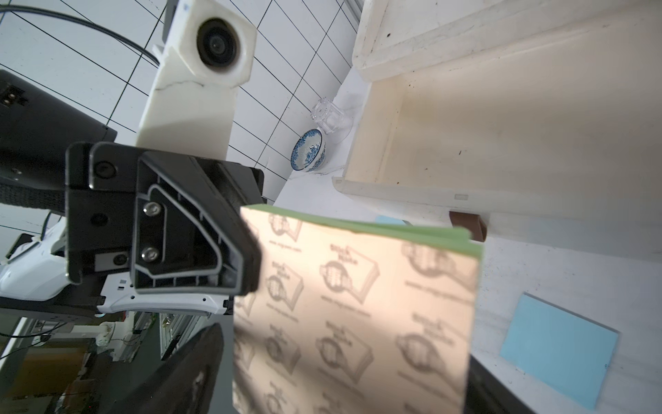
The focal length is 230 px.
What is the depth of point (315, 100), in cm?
75.3
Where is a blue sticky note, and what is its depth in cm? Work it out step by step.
Pixel: (559, 347)
Endpoints: (545, 382), (573, 313)
Span in the image = sqrt((573 - 545)^2 + (382 - 313)^2) = 74 px
Real span ≈ 7.7 cm
Distance = focal length * real span / span in the image = 230 * 7.7 / 74 = 23.9 cm
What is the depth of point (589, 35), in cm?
18.7
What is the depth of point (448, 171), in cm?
24.0
